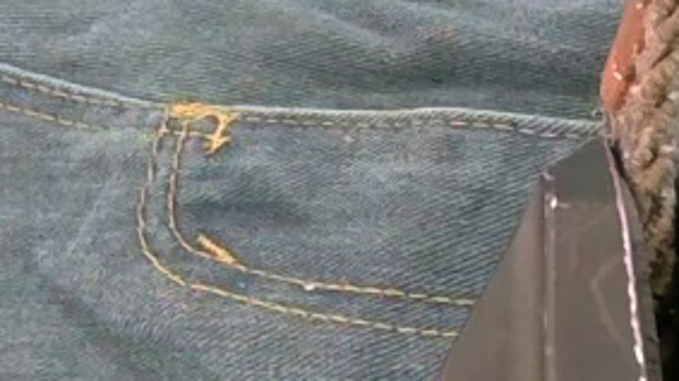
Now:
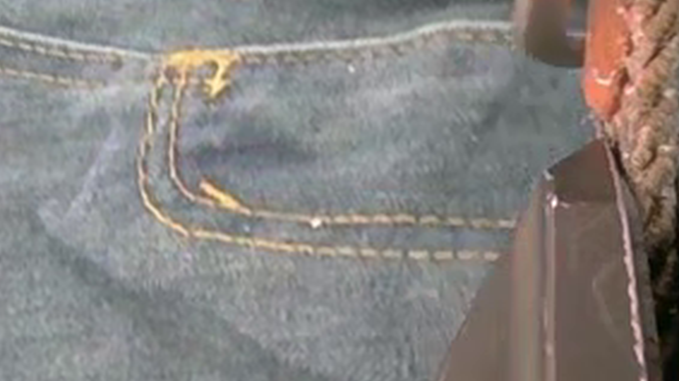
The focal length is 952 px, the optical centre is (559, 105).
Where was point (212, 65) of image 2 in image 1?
[213, 121]
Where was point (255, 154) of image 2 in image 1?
[252, 213]
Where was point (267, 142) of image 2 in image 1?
[264, 202]
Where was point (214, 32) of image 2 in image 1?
[214, 86]
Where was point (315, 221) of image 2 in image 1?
[308, 285]
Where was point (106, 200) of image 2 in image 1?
[105, 244]
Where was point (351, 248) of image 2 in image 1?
[342, 315]
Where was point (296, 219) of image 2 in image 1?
[290, 281]
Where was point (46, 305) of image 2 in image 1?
[31, 343]
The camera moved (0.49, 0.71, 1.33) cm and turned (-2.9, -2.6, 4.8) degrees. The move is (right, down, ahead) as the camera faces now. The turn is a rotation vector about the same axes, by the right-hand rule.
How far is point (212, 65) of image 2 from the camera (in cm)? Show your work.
In image 1: (213, 121)
Lens distortion: small
With the camera's turn undone = (213, 121) rotated by (2.9, 2.6, -4.8) degrees = (262, 100)
Shift in x = 262 - 212 = 50 px
Pixels from centre = 262 - 559 = -297 px
Depth = (focal length × move right - pixels from centre × move ahead) / shift = (952 × 0.49 - (-297) × 1.33) / 50 = (466.48 - (-395.01)) / 50 = 861.49 / 50 = 17.2 cm
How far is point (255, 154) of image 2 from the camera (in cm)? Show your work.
In image 1: (252, 213)
Lens distortion: small
With the camera's turn undone = (252, 213) rotated by (2.9, 2.6, -4.8) degrees = (308, 186)
Shift in x = 308 - 255 = 53 px
Pixels from centre = 308 - 559 = -251 px
Depth = (focal length × move right - pixels from centre × move ahead) / shift = (952 × 0.49 - (-251) × 1.33) / 53 = (466.48 - (-333.83)) / 53 = 800.31 / 53 = 15.1 cm
